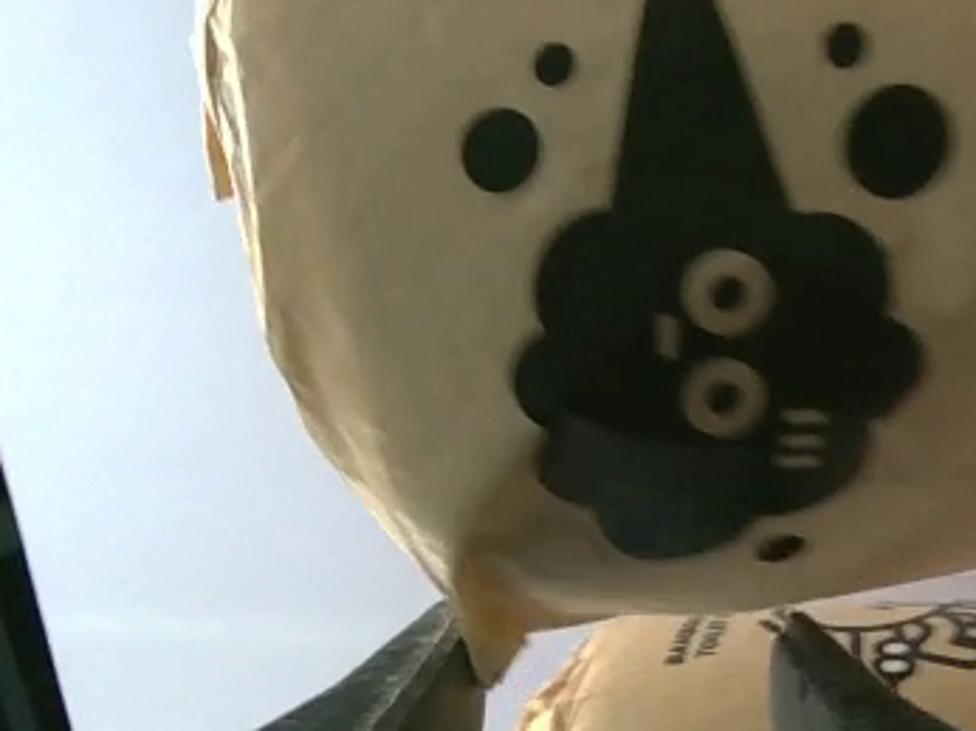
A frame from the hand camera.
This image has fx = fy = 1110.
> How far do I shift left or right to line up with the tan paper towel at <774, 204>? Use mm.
right by 15 millimeters
